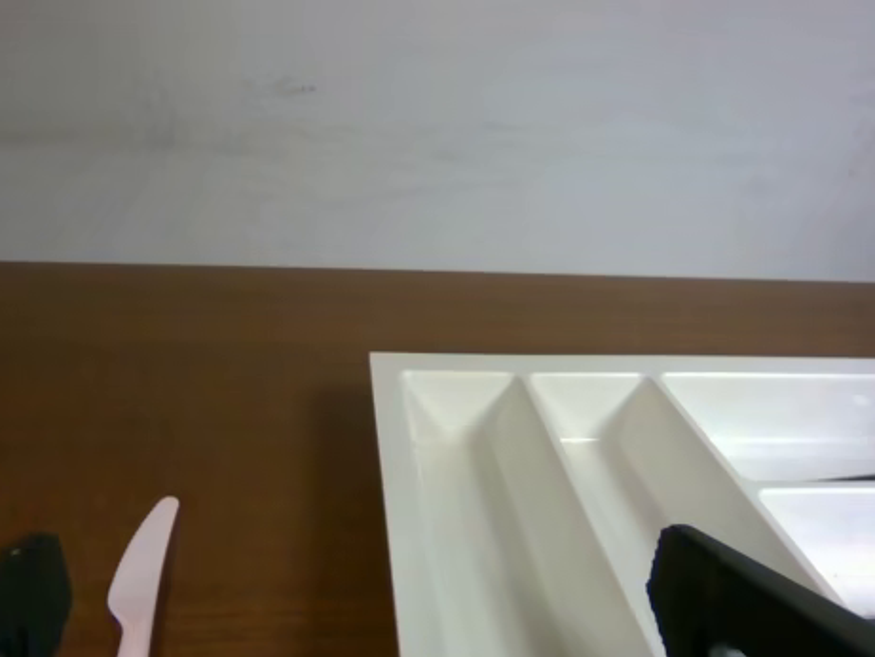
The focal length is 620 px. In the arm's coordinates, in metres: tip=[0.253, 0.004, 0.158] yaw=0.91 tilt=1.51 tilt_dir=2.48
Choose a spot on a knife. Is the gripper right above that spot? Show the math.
Knife: pixel (141, 566)
Spot straight below the gripper: below the picture
Gap right in the picture ≈ -0.098 m
Gap up in the picture ≈ 0.133 m
Picture right, in the arm's axes = (cos(yaw), sin(yaw)) = (cos(0.91), sin(0.91)) = (0.614, 0.790)
Picture up, in the arm's axes = (-sin(yaw), cos(yaw)) = (-0.790, 0.614)
Move = gap right × picture right + gap up × picture up = -0.098 × (0.614, 0.790) + 0.133 × (-0.790, 0.614) = (-0.165, 0.004) m
New position = tip + move = (0.253, 0.004) + (-0.165, 0.004) = (0.088, 0.008) m
Distance to move = √((-0.165)² + 0.004²) = 0.165 m
Lined up (within 0.02 m)? 0.165 ≥ 0.02, so no
